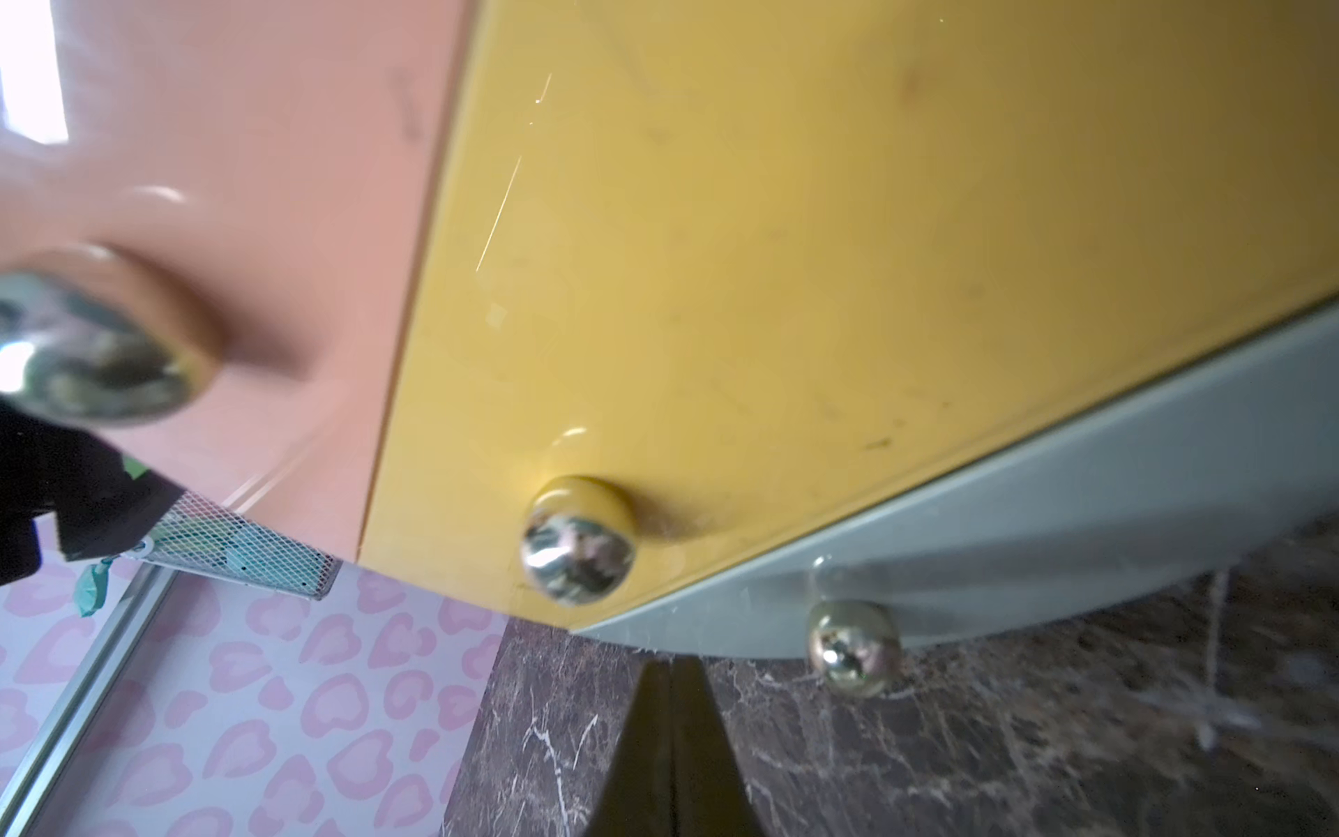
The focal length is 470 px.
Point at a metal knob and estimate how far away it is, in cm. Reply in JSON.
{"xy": [579, 545], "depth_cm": 8.0}
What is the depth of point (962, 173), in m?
0.038
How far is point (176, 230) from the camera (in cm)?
5.3
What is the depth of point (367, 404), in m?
0.074
